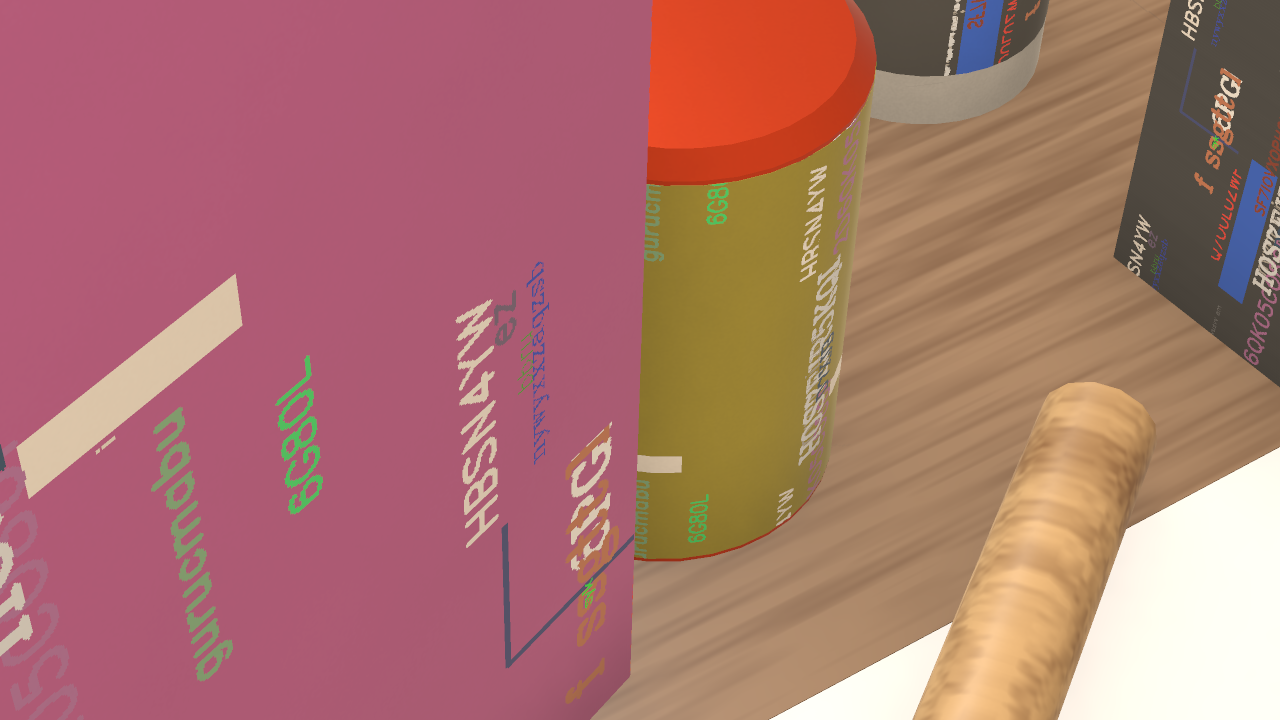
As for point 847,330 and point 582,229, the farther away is point 847,330.
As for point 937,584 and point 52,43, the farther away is point 937,584.
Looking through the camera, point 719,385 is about 452 millimeters away.
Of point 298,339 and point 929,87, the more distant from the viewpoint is point 929,87.
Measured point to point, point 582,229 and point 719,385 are 91 millimeters apart.
